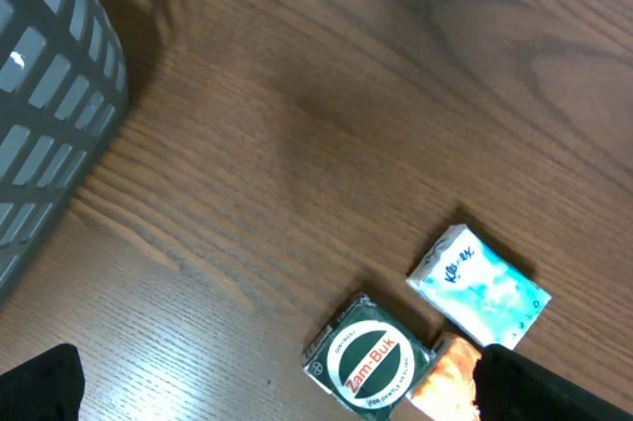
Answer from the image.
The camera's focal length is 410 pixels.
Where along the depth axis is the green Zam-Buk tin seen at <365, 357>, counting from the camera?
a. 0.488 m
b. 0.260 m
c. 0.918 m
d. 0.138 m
b
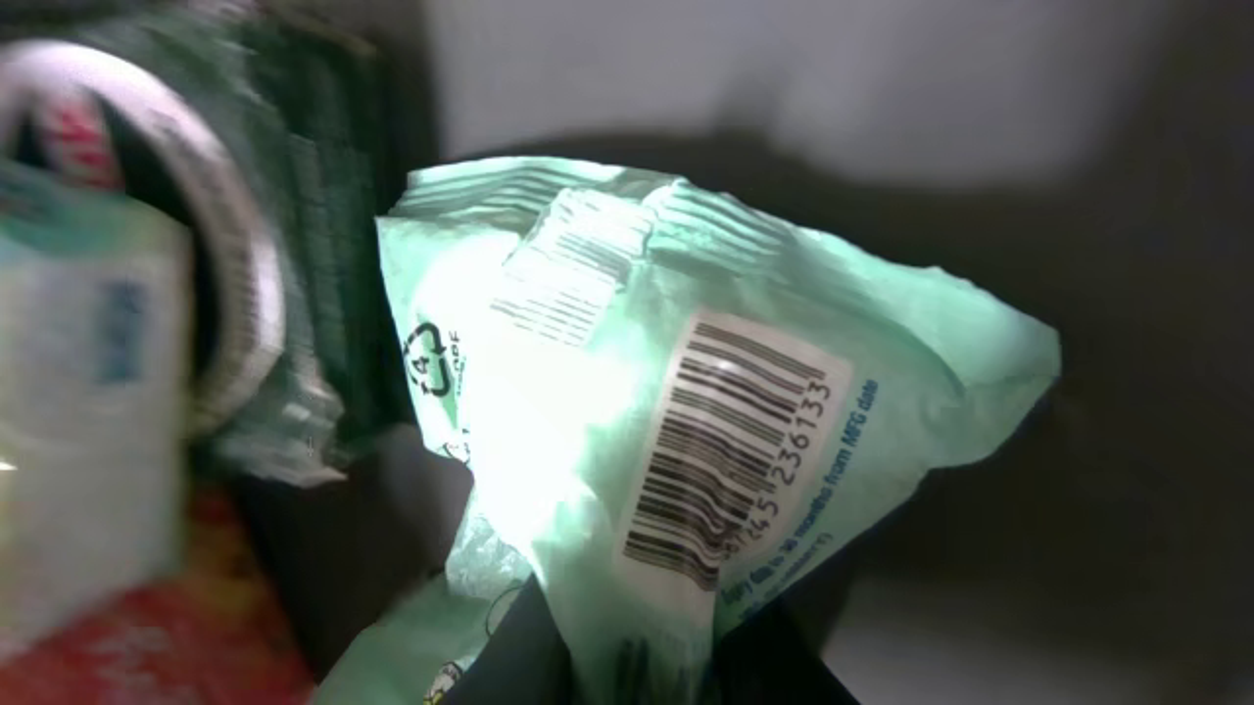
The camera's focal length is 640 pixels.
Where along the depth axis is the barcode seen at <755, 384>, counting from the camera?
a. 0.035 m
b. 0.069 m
b
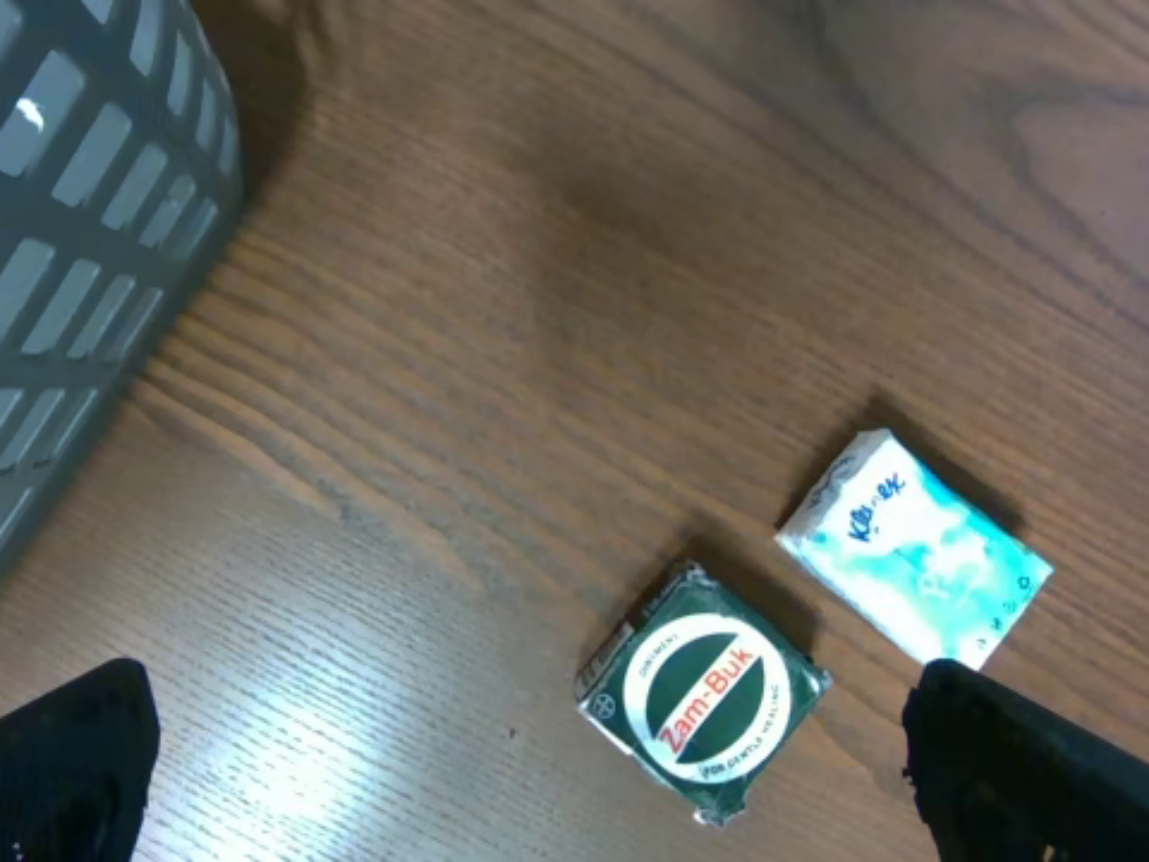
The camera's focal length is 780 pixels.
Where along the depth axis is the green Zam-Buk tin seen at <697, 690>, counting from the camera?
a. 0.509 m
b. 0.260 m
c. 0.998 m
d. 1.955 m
b
